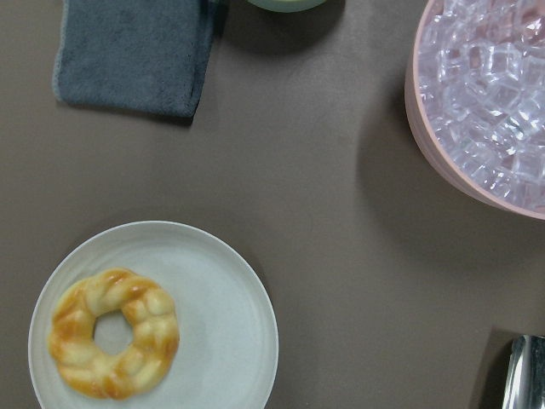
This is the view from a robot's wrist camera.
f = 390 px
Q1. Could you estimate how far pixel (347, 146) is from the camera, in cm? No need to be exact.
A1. Depth: 35 cm.

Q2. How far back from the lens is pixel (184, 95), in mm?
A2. The camera is 339 mm from pixel (184, 95).

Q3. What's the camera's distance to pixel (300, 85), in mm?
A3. 355 mm or so.

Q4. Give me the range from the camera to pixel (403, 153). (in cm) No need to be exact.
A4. 35 cm from the camera.

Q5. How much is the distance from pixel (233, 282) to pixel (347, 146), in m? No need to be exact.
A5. Around 0.15 m, point to point.

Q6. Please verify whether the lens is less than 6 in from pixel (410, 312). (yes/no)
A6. no

